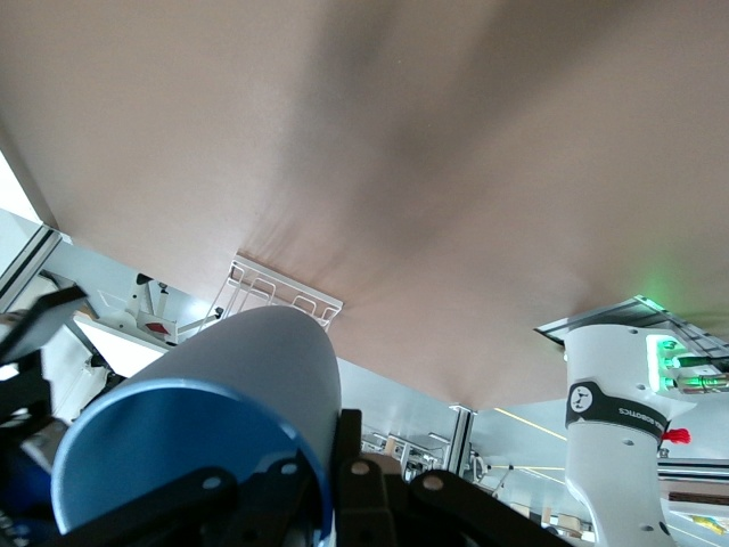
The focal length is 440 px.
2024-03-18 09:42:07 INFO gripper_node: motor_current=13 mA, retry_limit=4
<question>So how far away from us is the cup seen at x=205, y=446 in this picture?</question>
<answer>0.175 metres.</answer>
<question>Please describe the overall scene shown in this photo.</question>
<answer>The photo shows a robotics workspace seen at an unusual angle, with a broad, plain brownish surface filling the upper part. In the foreground, a cylindrical vessel with a blue interior sits by black mechanical parts, and a white robot arm with green lights stands on the right. White wire racks and metal framing are visible in the background.</answer>
<question>The rack seen at x=278, y=293 — depth?</question>
<answer>0.921 metres.</answer>
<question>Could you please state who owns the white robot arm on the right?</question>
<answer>The photo does not show who owns the robot arm, so I cannot tell.</answer>
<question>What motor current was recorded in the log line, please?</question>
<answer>The recorded motor current was 13 mA.</answer>
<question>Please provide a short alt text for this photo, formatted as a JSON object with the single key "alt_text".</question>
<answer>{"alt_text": "Wrist-camera view of a cup with a blue interior near black gripper parts, with a white robot arm in the background."}</answer>
